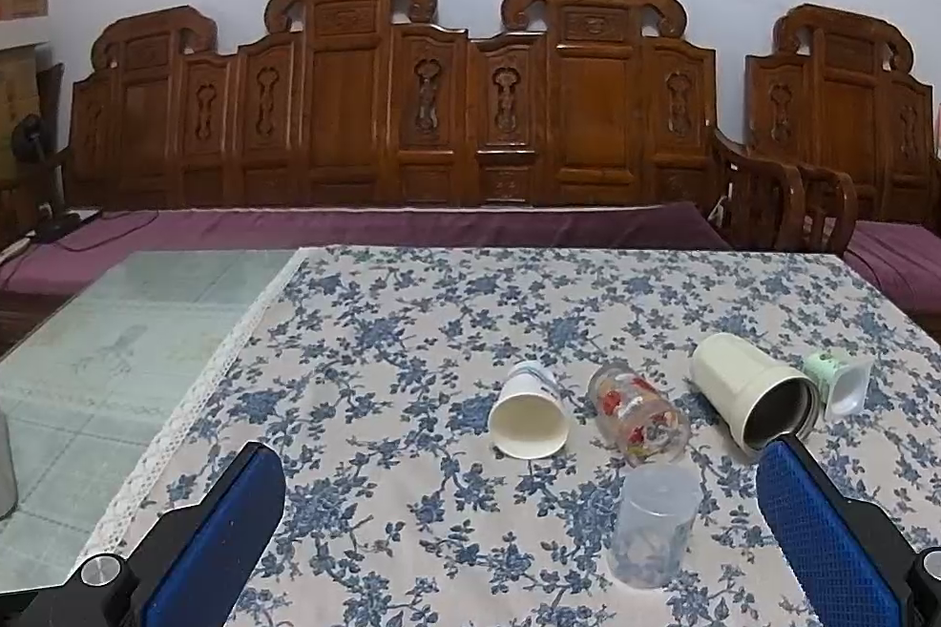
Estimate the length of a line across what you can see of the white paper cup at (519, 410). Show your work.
Real size ≈ 6.6 cm
Edge pixels: (491, 410), (565, 410)
Size in the image = 565 − 491 = 74 px
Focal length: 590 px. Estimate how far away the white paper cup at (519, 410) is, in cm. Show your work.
Distance = focal length × real size ÷ size in the image = 590 × 6.6 ÷ 74 = 52.6 cm
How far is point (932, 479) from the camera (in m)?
0.458
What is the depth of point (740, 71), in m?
1.598
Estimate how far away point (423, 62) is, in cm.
155.6
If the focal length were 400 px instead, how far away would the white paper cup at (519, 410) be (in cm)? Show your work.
Distance = focal length × real size ÷ size in the image = 400 × 6.6 ÷ 74 = 35.7 cm
